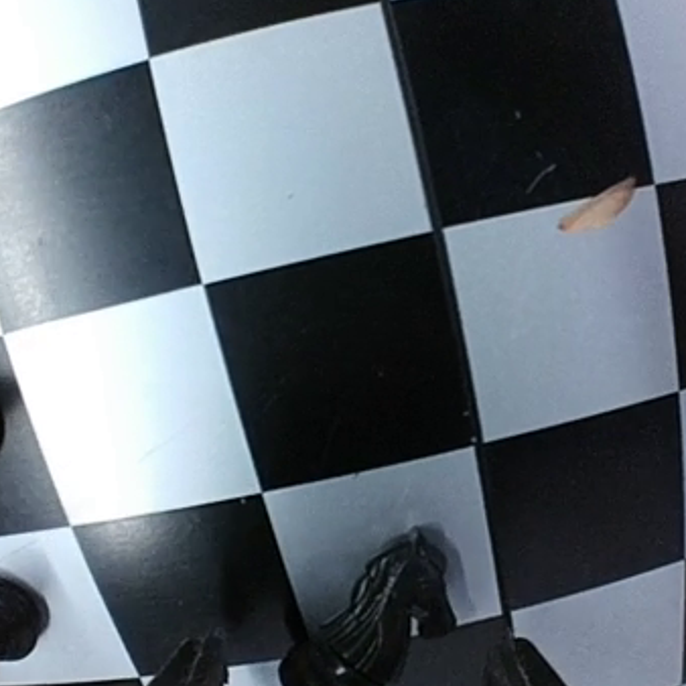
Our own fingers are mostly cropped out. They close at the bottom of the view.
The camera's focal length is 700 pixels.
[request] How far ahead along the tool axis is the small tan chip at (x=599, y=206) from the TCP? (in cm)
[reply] Around 2.8 cm forward.
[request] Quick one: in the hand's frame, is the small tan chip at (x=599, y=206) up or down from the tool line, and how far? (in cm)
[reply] It's 6.2 cm up.
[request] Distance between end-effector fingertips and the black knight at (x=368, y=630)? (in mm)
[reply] Estimated at 8 mm.
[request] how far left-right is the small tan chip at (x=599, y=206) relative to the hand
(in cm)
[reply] 3.4 cm to the right or so.
